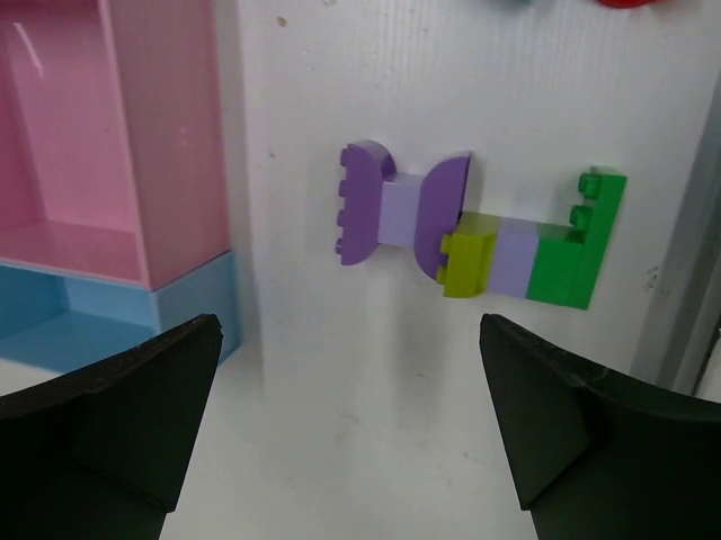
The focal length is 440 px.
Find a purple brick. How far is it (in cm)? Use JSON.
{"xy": [516, 242], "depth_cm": 20.5}
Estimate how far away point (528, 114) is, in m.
0.214
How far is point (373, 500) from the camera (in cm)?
33.3
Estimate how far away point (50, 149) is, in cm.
30.6
